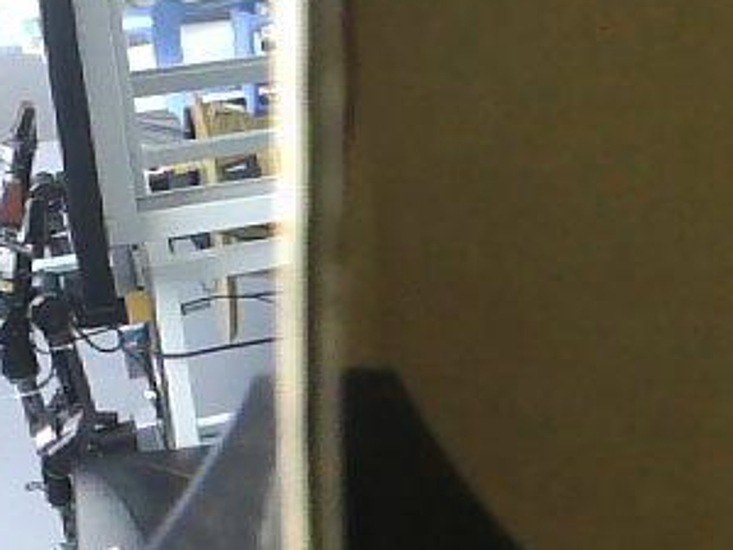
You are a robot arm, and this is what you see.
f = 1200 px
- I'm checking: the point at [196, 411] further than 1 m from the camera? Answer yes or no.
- yes
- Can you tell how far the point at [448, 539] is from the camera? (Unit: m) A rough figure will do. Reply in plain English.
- The camera depth at the point at [448, 539] is 0.1 m.
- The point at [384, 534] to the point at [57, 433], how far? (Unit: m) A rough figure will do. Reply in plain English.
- The segment joining the point at [384, 534] and the point at [57, 433] has a length of 1.8 m.
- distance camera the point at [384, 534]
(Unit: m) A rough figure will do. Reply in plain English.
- The estimated depth of the point at [384, 534] from the camera is 0.1 m.
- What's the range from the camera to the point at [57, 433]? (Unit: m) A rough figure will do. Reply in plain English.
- Relative to the camera, the point at [57, 433] sits at a depth of 1.9 m.
